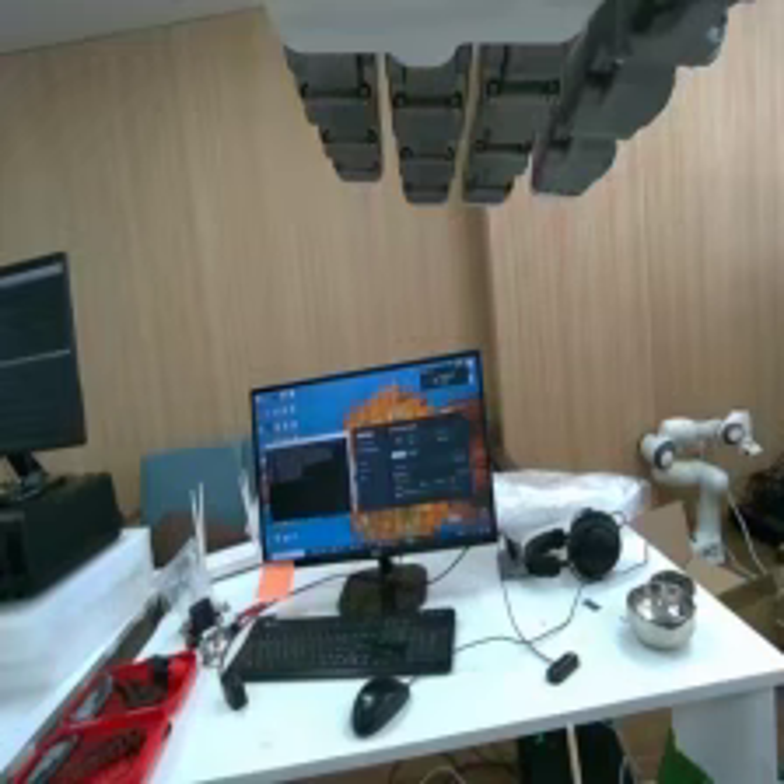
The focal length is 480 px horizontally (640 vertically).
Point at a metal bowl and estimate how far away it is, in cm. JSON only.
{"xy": [663, 628], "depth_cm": 79.3}
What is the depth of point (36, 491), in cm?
109.8
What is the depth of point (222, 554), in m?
1.454
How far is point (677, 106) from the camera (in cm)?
268.2
